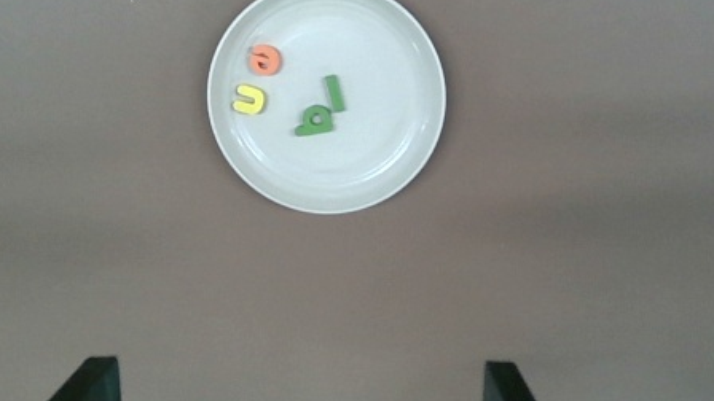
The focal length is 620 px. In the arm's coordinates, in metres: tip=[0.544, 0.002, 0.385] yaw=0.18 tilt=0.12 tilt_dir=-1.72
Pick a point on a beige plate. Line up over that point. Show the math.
Beige plate: at (383, 164)
Spot straight below the gripper: (348, 117)
Error right in the picture ≈ 0.030 m
Error up in the picture ≈ -0.042 m
Picture right, in the arm's axes = (cos(yaw), sin(yaw)) = (cos(0.18), sin(0.18)) = (0.984, 0.179)
Picture up, in the arm's axes = (-sin(yaw), cos(yaw)) = (-0.179, 0.984)
Move = error right · picture right + error up · picture up = 0.030 · (0.984, 0.179) + (-0.042) · (-0.179, 0.984) = (0.037, -0.036) m
Target = tip + move = (0.544, 0.002) + (0.037, -0.036) = (0.581, -0.034) m
Length of the move = √(0.037² + (-0.036)²) = 0.052 m
Lined up before the move (within 0.02 m)? 0.052 ≥ 0.02, so no
